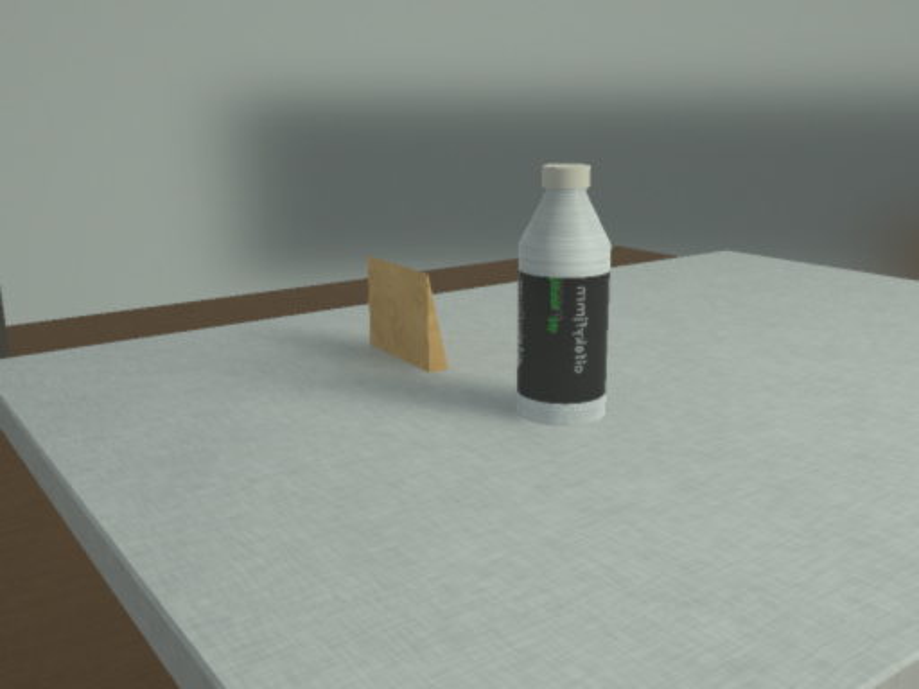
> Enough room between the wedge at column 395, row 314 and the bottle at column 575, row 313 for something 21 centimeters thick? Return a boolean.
False
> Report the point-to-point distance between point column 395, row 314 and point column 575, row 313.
About 21 centimeters.
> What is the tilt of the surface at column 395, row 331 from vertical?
About 0 degrees.
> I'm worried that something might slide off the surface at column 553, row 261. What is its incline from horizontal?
About 90 degrees.
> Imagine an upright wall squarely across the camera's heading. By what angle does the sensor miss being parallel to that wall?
About 15 degrees.
